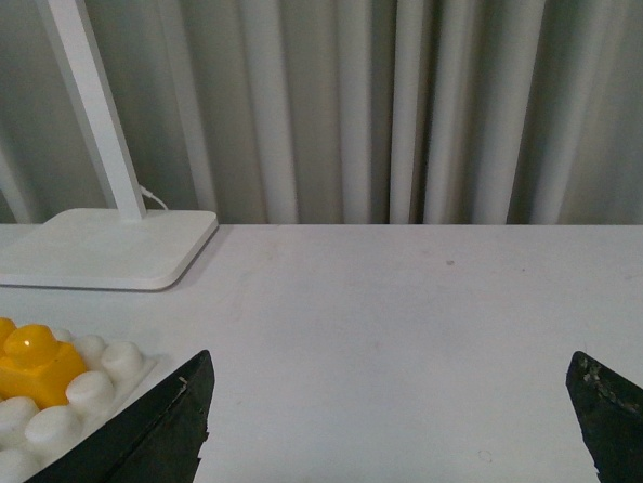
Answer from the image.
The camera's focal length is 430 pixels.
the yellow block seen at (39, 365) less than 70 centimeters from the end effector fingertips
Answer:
yes
